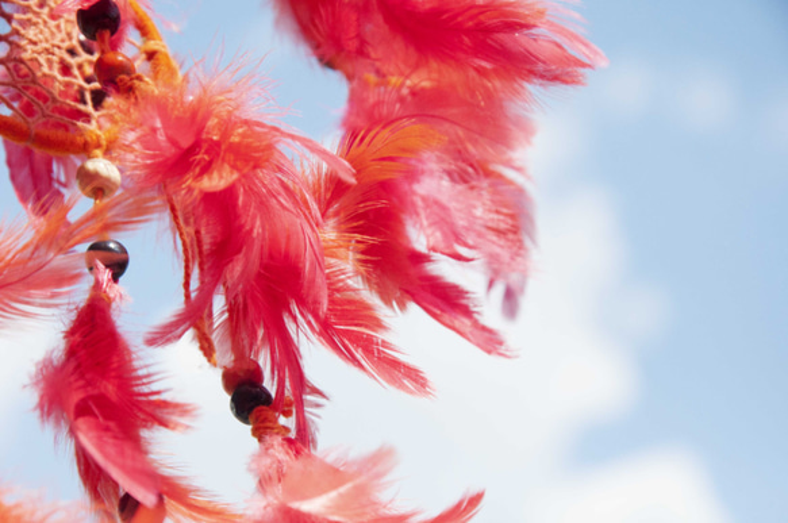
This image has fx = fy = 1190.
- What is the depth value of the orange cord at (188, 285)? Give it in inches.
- 12.6 in.
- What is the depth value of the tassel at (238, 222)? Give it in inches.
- 12.3 in.
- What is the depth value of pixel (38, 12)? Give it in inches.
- 13.5 in.
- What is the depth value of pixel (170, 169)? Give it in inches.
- 11.9 in.
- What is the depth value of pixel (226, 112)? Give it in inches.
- 12.1 in.
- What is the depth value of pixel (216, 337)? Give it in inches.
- 12.8 in.
